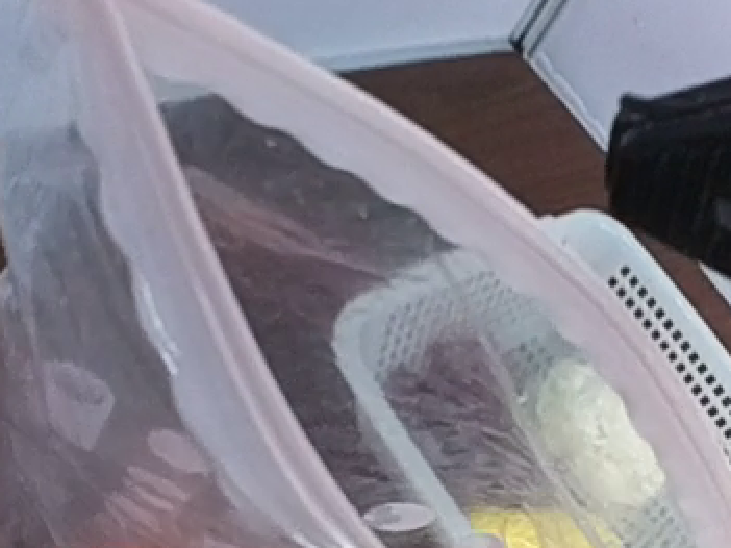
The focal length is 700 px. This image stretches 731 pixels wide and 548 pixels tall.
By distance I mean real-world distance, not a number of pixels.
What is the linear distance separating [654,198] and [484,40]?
0.756 meters

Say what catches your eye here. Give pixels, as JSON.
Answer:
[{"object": "zipper", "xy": [303, 90]}]

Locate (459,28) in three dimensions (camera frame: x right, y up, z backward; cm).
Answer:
(10.1, 28.0, -76.0)

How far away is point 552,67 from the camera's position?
811 millimetres

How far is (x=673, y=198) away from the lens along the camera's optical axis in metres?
0.092

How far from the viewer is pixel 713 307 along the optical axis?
25.74 inches

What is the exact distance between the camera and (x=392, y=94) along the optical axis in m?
0.676

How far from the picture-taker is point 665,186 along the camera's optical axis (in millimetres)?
92

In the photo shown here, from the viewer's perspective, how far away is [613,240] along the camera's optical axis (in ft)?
1.629

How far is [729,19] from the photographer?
0.620 metres

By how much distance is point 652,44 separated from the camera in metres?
0.702

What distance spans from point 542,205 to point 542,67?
0.837ft

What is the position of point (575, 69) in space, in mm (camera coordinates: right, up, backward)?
(250, 249, -795)
